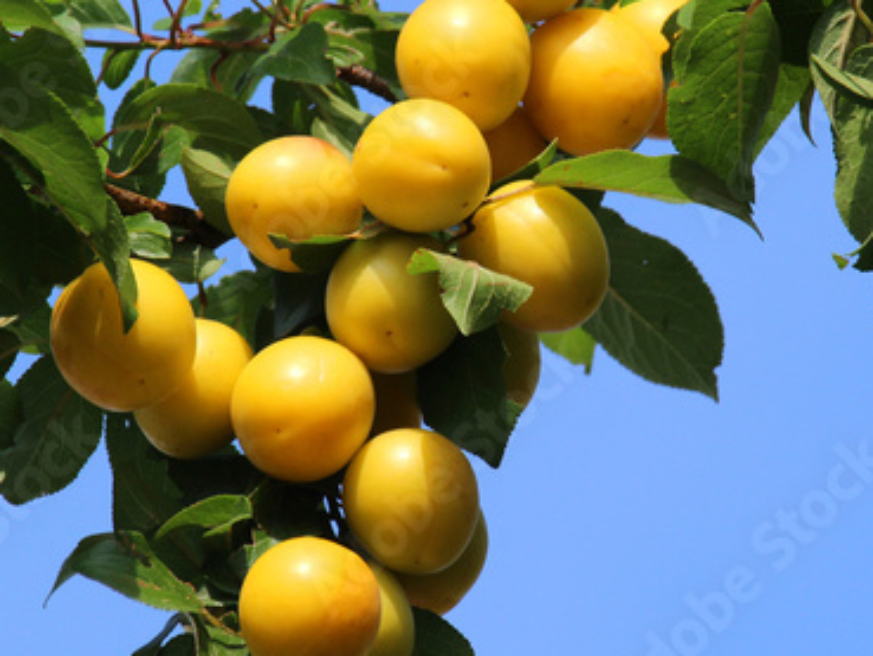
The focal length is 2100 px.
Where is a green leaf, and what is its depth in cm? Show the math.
Location: (647, 181)
Edge pixels: (542, 169), (748, 204)
Apparent span = sqrt((748 - 542)^2 + (204 - 169)^2) = 209 px
True span ≈ 4.5 cm
Depth = focal length * true span / apparent span = 2100 * 4.5 / 209 = 45.2 cm
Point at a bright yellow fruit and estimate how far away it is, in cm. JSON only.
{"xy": [311, 609], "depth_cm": 42.6}
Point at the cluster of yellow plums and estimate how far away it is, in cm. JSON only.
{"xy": [379, 301], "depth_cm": 45.1}
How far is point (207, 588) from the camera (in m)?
0.460
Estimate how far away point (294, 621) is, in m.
0.426
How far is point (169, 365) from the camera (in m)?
0.450
